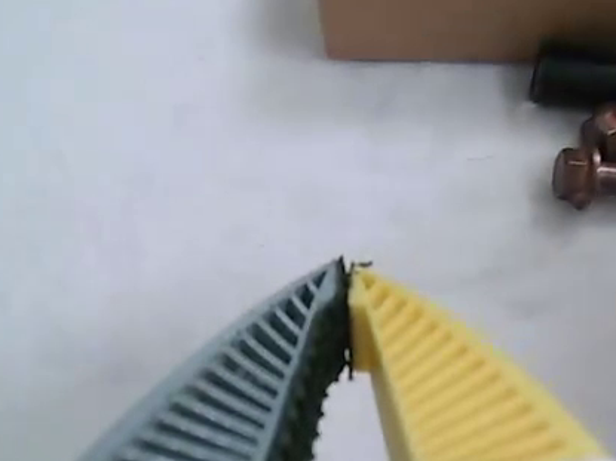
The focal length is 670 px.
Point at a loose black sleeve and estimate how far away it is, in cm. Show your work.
Pixel: (587, 80)
Endpoints: (586, 109), (591, 54)
Span in pixels = sqrt((591 - 586)^2 + (109 - 54)^2) = 55 px
Physical span: about 2.4 cm
Depth = focal length * physical span / span in pixels = 670 * 2.4 / 55 = 29.2 cm
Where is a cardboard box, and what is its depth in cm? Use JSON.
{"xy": [561, 18], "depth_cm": 28.7}
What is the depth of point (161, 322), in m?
0.228
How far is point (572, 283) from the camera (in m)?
0.255
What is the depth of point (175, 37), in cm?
30.7
